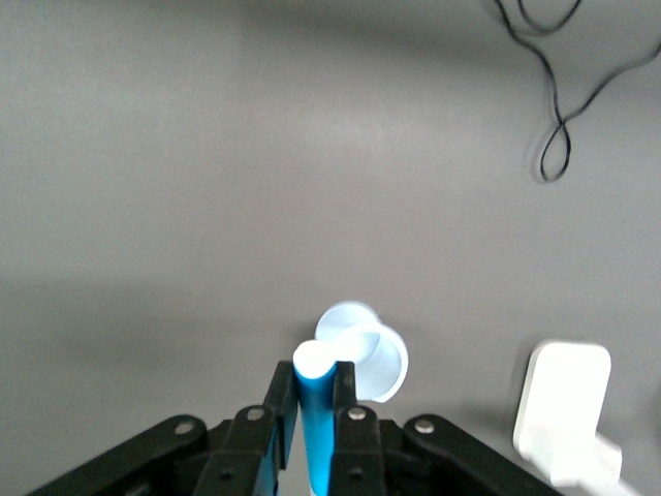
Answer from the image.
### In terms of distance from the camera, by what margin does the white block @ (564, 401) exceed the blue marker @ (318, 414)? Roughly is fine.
40 cm.

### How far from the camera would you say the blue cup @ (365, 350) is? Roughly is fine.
49 cm.

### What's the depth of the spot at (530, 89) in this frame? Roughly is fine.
49 cm.

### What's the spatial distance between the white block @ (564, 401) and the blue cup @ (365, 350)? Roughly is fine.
30 cm.

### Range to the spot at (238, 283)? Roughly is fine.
47 cm.

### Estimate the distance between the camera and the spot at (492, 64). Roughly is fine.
47 cm.

